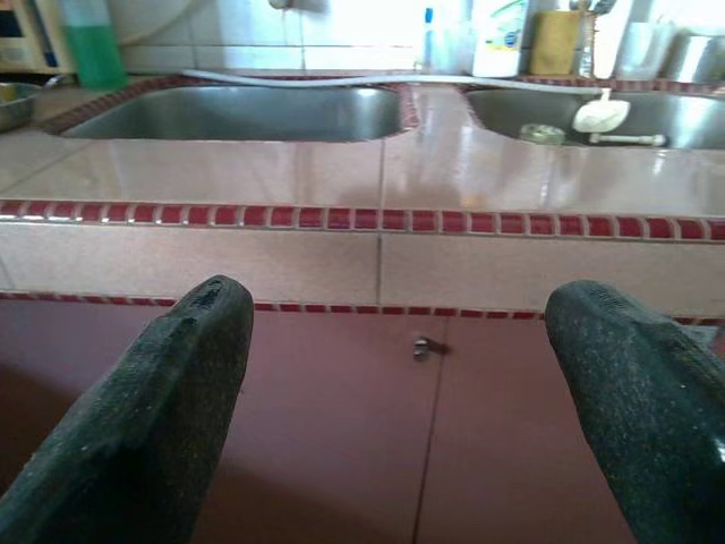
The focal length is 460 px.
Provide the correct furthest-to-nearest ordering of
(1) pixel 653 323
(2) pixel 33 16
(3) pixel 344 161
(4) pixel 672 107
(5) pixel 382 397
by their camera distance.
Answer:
(4) pixel 672 107
(2) pixel 33 16
(5) pixel 382 397
(3) pixel 344 161
(1) pixel 653 323

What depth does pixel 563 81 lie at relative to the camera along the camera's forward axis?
69.3 cm

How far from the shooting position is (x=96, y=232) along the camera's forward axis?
312 mm

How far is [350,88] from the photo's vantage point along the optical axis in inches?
27.61

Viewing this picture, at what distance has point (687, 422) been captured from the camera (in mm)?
61

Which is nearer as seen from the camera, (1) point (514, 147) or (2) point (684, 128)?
(1) point (514, 147)

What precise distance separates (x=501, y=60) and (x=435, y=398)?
0.52 m

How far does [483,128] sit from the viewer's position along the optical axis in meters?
0.48

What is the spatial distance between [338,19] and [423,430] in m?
0.64

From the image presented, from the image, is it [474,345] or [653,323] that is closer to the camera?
[653,323]

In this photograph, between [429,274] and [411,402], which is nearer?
[429,274]

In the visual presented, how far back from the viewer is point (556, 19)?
695 mm

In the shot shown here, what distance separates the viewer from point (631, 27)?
66.9cm

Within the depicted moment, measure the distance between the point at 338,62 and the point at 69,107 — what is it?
413 millimetres

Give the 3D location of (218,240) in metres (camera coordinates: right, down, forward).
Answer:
(-0.099, -0.017, 0.309)

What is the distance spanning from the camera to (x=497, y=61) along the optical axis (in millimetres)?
686

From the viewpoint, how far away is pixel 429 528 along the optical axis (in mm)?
621

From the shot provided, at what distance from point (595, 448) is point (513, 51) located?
28.37 inches

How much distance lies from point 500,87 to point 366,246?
49.2cm

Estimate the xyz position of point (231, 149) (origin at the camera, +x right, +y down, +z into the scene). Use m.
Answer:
(-0.122, -0.108, 0.418)

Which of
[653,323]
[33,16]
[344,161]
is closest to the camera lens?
[653,323]

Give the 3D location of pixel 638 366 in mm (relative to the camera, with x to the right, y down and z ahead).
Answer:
(43, 16, 70)

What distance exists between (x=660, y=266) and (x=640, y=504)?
0.900 ft
